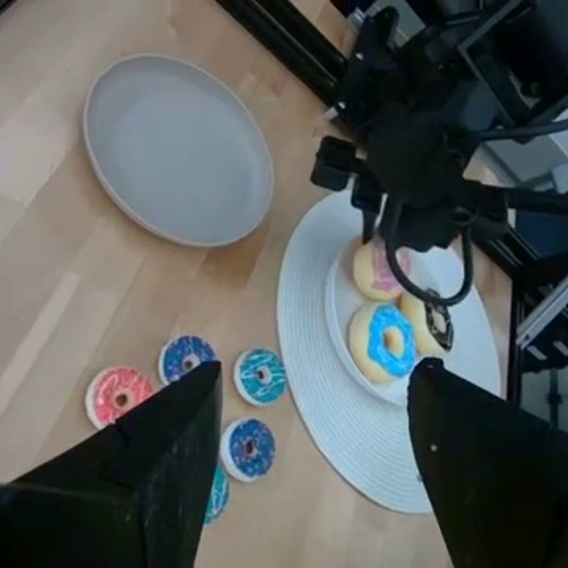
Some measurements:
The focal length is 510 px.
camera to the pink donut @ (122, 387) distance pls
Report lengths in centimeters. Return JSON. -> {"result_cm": 36.7}
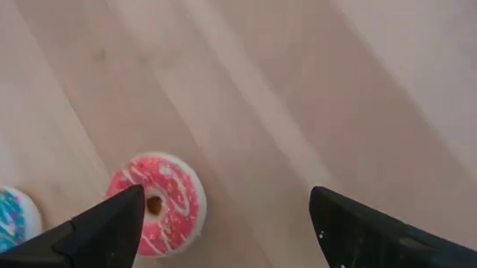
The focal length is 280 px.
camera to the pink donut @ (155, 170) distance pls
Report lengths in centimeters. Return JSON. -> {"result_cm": 13.4}
